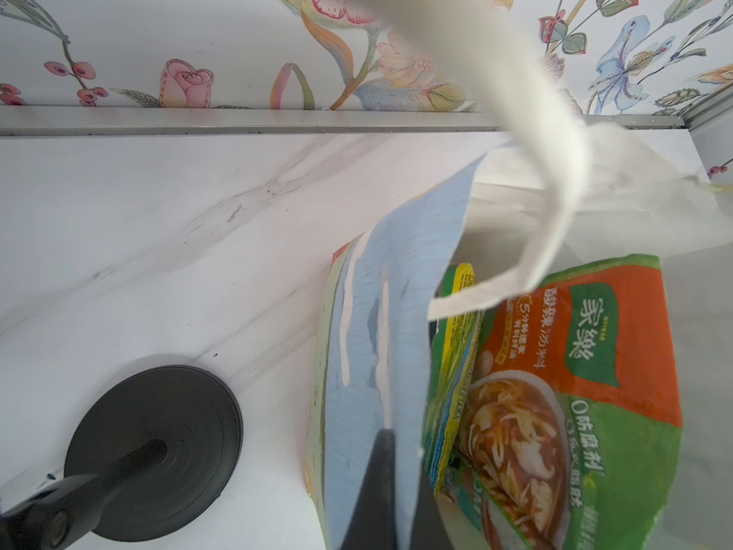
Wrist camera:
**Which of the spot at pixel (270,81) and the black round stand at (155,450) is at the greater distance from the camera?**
The spot at pixel (270,81).

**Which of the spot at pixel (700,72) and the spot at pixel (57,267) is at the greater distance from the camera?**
The spot at pixel (700,72).

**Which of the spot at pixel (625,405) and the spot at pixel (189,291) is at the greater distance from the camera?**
The spot at pixel (189,291).

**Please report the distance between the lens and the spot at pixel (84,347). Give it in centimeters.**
27.9 cm.

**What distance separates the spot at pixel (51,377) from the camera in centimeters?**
27.0 cm.

